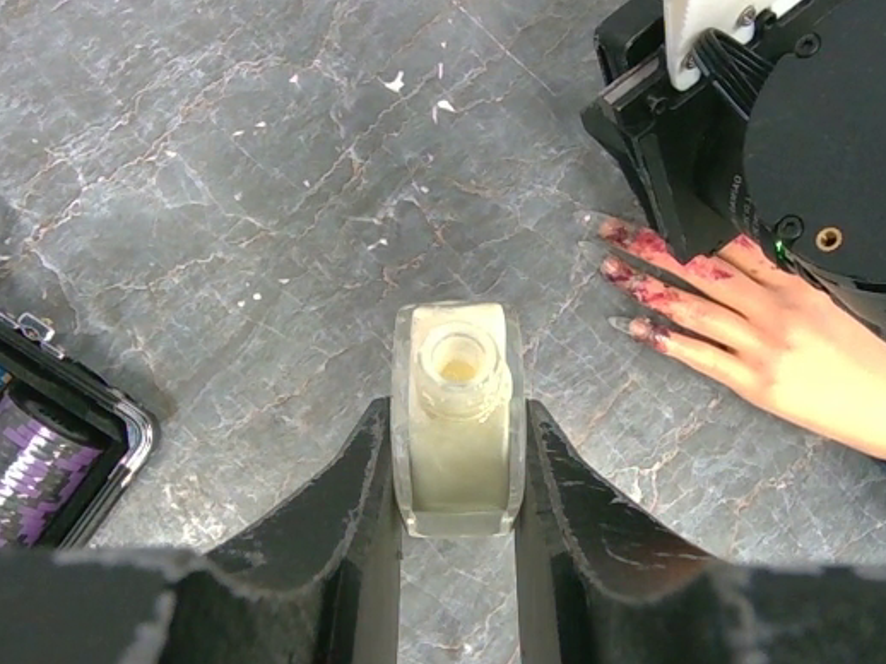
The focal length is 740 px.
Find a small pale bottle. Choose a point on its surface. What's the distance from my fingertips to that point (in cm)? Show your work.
Where the fingertips would meet: at (464, 416), depth ≈ 14.9 cm
Small pale bottle: at (457, 457), depth ≈ 12.3 cm
Forward = object depth - fingertip depth = 12.3 - 14.9 = -2.6 cm
Right of the fingertips ≈ -0.1 cm
Down from the fingertips ≈ 0.4 cm
Distance = sqrt(forward^2 + right^2 + down^2) = sqrt((-2.6)^2 + (-0.1)^2 + 0.4^2) = 2.6 cm
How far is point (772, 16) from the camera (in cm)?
20.8
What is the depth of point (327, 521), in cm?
8.6
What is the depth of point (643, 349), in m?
0.359
